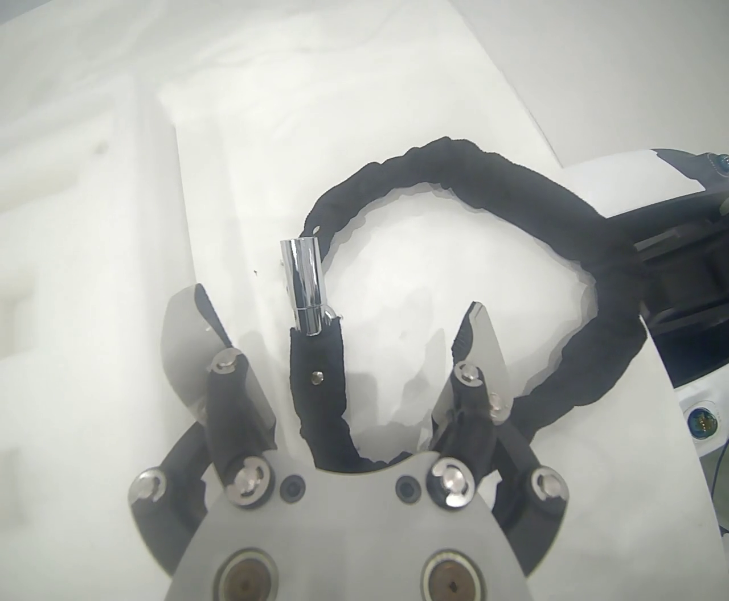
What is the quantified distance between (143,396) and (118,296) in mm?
55

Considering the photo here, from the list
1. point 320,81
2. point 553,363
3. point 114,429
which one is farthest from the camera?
point 320,81

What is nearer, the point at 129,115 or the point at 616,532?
the point at 616,532

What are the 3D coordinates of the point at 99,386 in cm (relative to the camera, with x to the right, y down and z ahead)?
(-12.8, 4.3, 13.0)

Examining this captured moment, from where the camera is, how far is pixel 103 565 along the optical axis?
111mm

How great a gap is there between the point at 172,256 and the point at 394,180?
14.4 centimetres

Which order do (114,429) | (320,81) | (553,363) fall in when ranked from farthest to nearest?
(320,81) → (553,363) → (114,429)

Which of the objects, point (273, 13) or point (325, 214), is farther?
point (273, 13)

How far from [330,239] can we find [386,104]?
0.415ft

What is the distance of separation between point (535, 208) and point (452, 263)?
0.063 meters

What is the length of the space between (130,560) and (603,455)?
0.255 meters

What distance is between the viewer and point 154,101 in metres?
0.212

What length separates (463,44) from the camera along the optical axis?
0.738 feet

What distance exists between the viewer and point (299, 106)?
0.207 meters

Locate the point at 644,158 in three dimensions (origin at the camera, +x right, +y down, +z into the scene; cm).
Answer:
(59.8, -29.4, 50.3)

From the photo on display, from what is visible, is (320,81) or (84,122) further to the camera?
(320,81)

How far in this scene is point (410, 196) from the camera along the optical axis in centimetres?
18.8

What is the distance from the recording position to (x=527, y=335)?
16.5 centimetres

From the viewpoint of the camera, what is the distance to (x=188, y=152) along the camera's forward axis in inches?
7.79

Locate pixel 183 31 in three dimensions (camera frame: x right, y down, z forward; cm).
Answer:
(-16.0, -25.5, 23.2)

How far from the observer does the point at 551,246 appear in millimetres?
177

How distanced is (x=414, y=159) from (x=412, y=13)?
0.187 m

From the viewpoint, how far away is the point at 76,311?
138 millimetres
